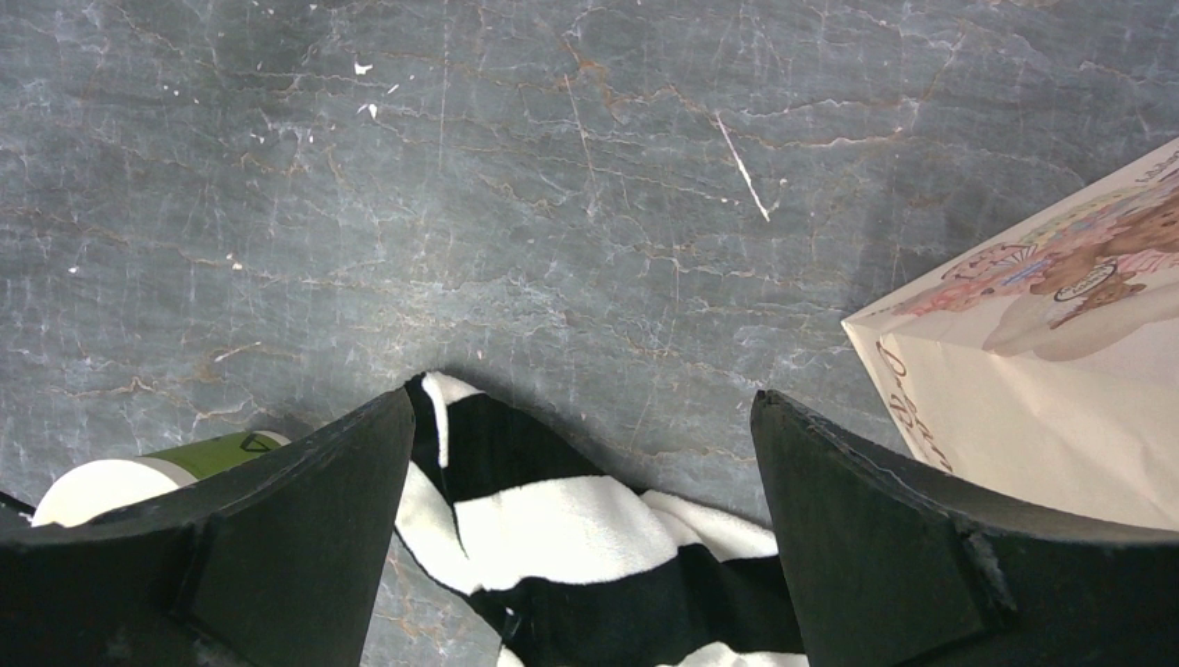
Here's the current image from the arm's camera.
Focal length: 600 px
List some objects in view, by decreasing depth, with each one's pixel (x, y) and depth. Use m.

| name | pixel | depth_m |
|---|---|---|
| black and white striped cloth | [569, 563] | 0.323 |
| green and white container | [88, 491] | 0.271 |
| paper gift bag | [1039, 364] | 0.184 |

